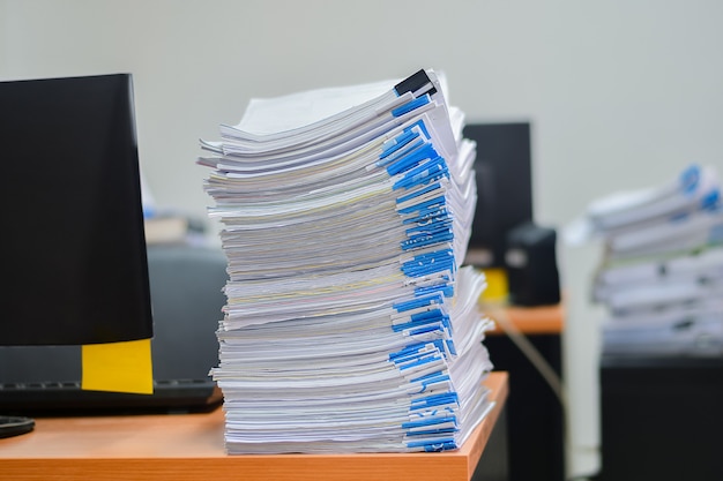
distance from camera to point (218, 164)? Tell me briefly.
It's roughly 1.64 metres from the lens.
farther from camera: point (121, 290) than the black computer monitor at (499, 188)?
no
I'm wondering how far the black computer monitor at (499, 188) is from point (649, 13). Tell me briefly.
The distance is about 0.81 metres.
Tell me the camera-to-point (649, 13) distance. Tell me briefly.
I'd say 3.52 metres.
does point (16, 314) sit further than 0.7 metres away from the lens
yes
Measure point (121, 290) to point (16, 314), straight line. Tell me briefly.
roughly 0.13 metres
